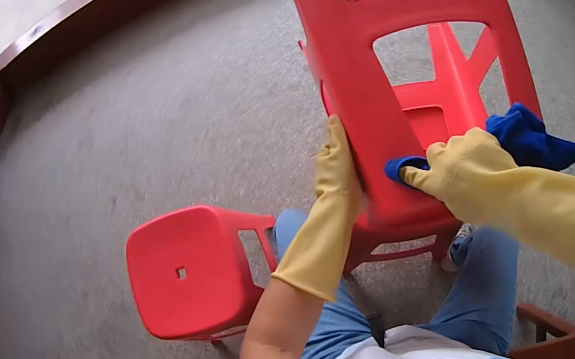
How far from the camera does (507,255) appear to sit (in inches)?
25.14

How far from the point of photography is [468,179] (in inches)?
12.18

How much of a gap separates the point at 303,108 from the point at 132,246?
0.874 metres

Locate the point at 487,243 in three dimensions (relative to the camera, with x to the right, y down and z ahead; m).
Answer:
(0.432, 0.146, 0.674)

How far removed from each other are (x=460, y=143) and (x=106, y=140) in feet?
5.158

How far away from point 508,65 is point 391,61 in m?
1.005

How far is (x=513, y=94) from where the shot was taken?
394mm

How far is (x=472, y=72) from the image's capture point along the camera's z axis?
26.06 inches

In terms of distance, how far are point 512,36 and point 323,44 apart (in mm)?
287

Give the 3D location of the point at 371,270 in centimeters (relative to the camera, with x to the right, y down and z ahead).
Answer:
(27.7, 31.2, 114.3)

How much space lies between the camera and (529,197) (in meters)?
0.279

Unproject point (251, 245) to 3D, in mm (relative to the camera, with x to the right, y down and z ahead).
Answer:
(-135, 238, 1269)

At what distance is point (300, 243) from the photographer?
0.414 m

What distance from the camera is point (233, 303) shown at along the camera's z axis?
2.408 feet

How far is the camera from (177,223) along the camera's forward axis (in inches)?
30.46

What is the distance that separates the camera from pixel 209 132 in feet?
4.572
